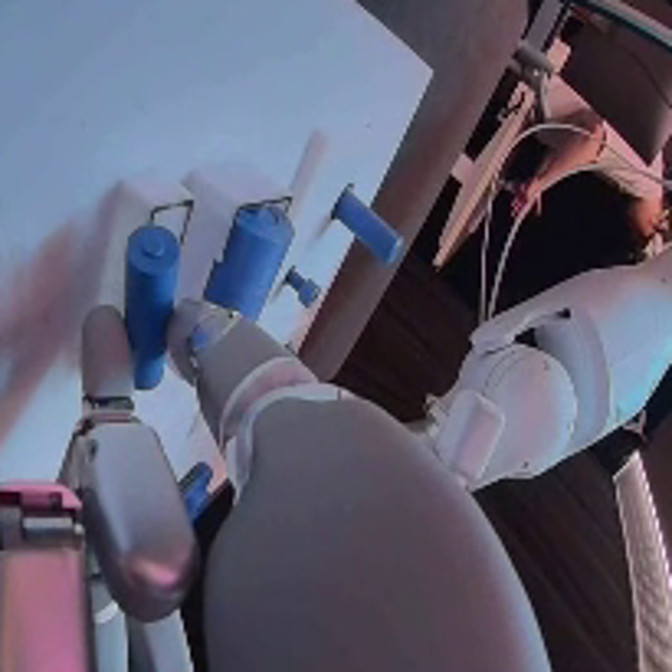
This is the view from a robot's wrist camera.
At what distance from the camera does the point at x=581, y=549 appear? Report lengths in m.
around 1.974 metres
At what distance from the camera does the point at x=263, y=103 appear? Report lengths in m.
around 0.156 metres
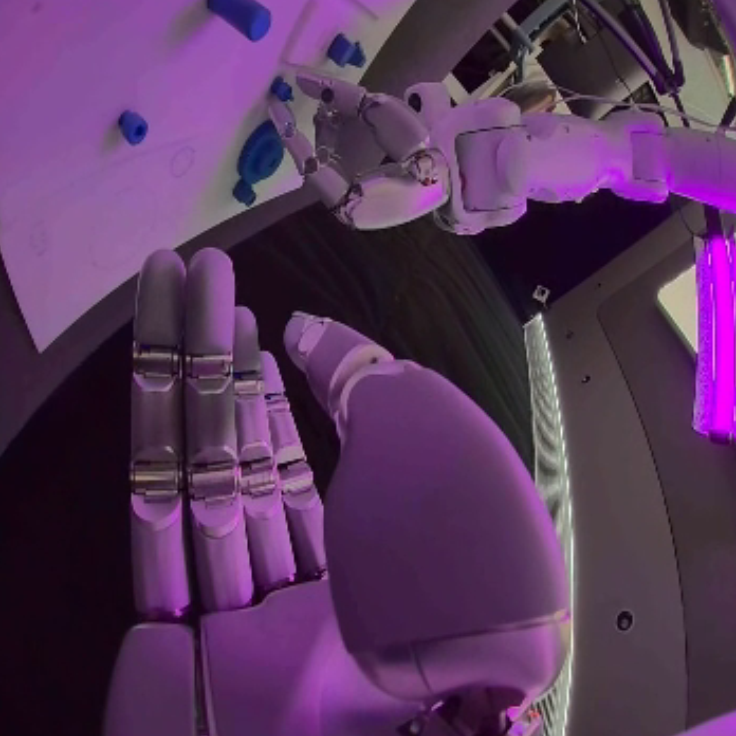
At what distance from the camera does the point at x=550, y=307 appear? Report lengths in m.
around 2.944 metres
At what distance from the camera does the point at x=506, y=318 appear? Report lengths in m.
around 2.582 metres
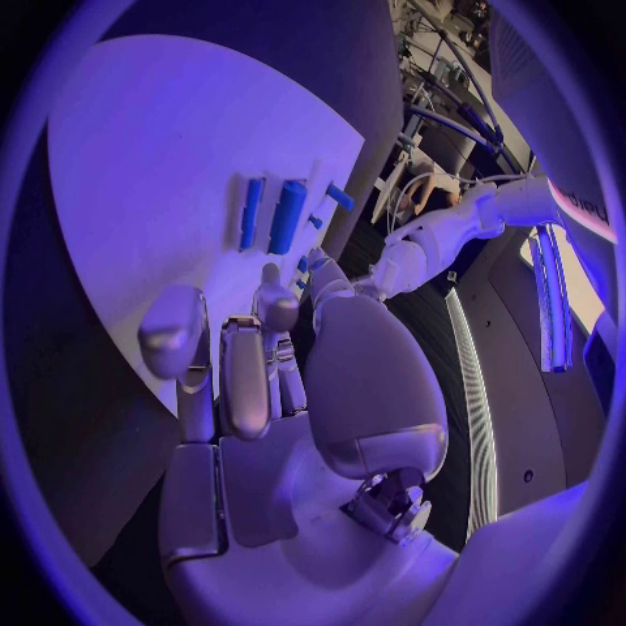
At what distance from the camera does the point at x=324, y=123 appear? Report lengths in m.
around 0.146 metres
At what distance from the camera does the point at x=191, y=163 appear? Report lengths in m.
around 0.071 metres
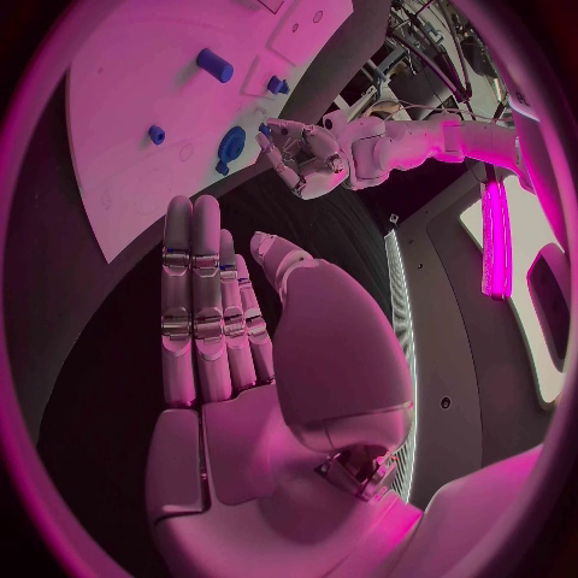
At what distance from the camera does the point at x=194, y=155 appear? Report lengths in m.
around 0.191 metres
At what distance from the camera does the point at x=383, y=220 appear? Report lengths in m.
around 2.699 metres
